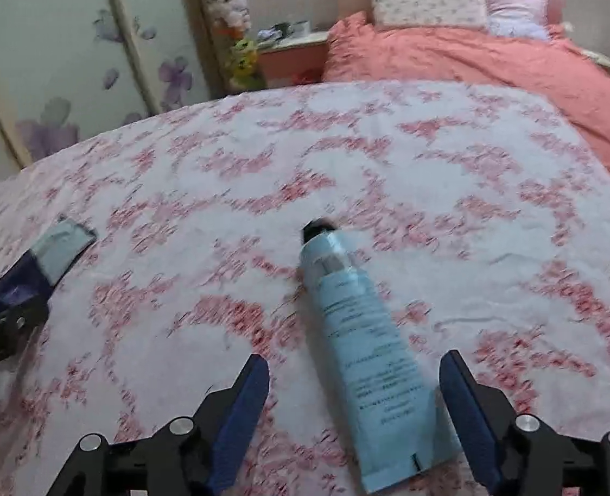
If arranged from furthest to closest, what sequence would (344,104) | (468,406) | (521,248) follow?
1. (344,104)
2. (521,248)
3. (468,406)

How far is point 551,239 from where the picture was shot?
149 mm

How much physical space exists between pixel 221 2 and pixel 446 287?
7.255 ft

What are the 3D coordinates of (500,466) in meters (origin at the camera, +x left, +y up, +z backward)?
(-0.041, -0.048, -0.053)

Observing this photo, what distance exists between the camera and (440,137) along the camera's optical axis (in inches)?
9.08

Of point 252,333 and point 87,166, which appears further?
point 87,166

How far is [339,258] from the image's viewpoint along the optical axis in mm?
143

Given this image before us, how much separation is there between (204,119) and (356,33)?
1.510m

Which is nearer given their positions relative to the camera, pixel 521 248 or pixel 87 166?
pixel 521 248

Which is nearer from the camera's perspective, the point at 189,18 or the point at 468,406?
the point at 468,406

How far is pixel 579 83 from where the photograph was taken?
0.939 m

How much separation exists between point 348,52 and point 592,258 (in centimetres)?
142.2

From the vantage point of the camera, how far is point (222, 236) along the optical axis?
0.642 feet

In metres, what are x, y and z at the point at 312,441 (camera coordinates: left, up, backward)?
(-0.001, -0.071, -0.110)

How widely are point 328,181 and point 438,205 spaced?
71 mm

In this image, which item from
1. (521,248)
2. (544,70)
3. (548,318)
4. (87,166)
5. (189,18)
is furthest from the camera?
(189,18)

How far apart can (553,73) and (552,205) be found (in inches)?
56.89

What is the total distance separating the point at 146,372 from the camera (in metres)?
0.142

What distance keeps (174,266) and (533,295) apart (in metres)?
0.192

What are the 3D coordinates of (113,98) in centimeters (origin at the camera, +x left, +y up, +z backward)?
(87.7, 67.0, -121.6)

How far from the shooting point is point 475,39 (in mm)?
1339

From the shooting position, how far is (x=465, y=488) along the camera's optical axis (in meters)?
0.085

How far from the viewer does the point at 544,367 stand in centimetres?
10.6
